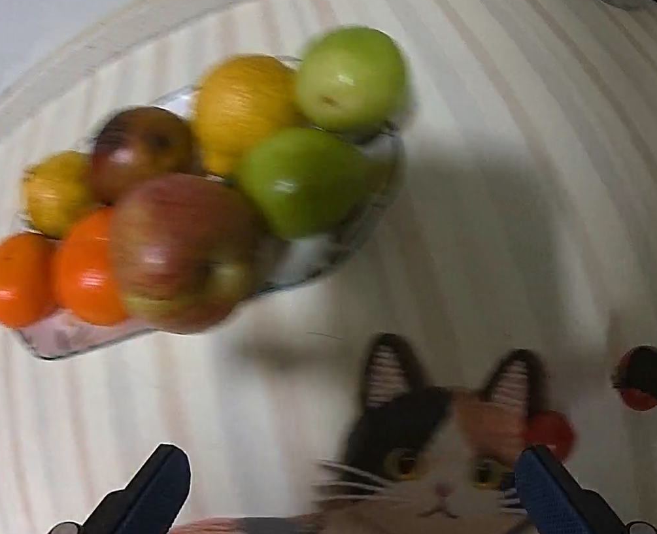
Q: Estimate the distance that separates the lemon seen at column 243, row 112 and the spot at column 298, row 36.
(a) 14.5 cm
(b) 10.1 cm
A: a
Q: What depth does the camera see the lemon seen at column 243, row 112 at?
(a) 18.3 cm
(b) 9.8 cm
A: a
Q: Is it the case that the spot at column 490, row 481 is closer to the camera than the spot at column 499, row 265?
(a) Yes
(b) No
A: a
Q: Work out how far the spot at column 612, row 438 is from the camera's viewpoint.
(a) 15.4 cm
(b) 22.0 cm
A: a
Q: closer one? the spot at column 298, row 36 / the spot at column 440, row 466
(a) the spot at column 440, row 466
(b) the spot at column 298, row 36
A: a
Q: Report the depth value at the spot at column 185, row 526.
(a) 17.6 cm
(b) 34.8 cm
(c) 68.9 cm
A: a
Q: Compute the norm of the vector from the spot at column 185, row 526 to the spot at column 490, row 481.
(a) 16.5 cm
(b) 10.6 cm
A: a
